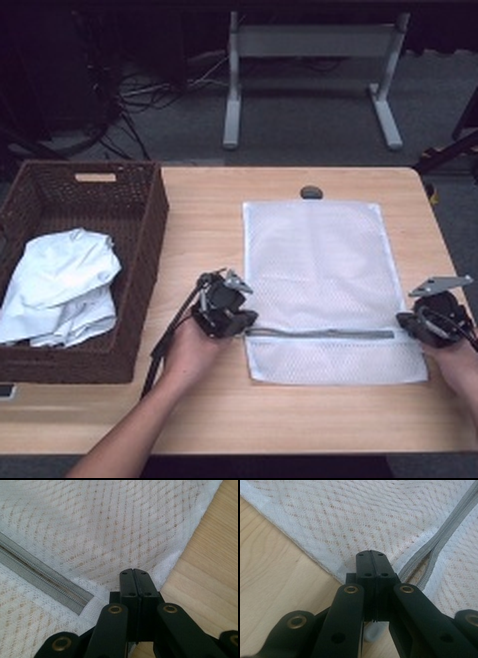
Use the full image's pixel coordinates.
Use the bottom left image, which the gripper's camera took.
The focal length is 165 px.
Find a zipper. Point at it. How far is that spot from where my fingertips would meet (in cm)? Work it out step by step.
Where the fingertips would meet: pixel (131, 580), depth ≈ 11.2 cm
Zipper: pixel (34, 574), depth ≈ 11.9 cm
Ahead = object depth − fingertip depth = 11.9 − 11.2 = 0.7 cm
Right of the fingertips ≈ -7.0 cm
Down from the fingertips ≈ -0.4 cm
Distance = √(ahead² + right² + down²) = √(0.7² + (-7.0)² + (-0.4)²) = 7.0 cm
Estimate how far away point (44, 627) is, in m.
0.107
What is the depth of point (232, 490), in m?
0.181
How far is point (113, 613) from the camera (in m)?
0.067
